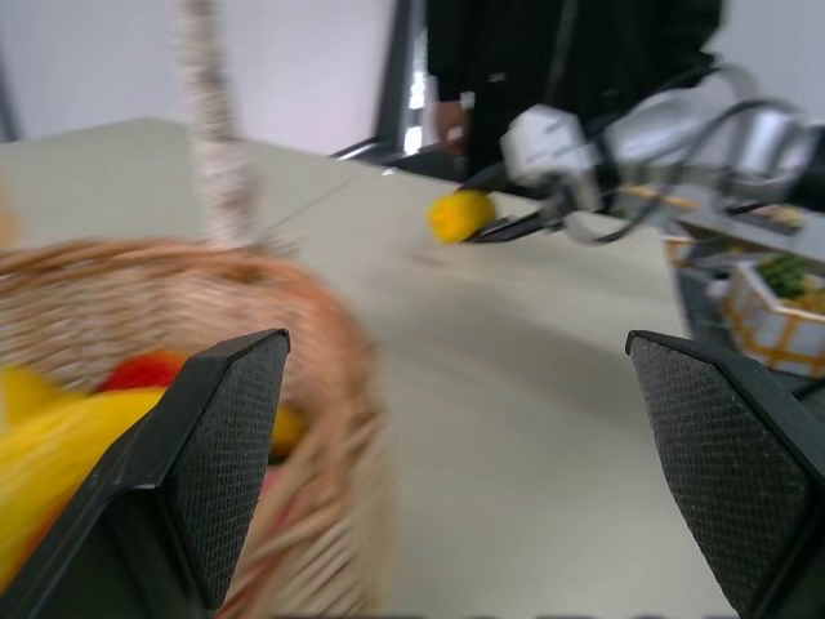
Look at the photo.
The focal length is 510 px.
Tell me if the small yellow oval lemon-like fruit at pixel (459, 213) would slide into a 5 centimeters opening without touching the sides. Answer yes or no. Yes
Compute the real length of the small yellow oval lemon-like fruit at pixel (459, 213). 5.9 centimeters
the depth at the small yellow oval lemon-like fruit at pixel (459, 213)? 44.3 centimeters
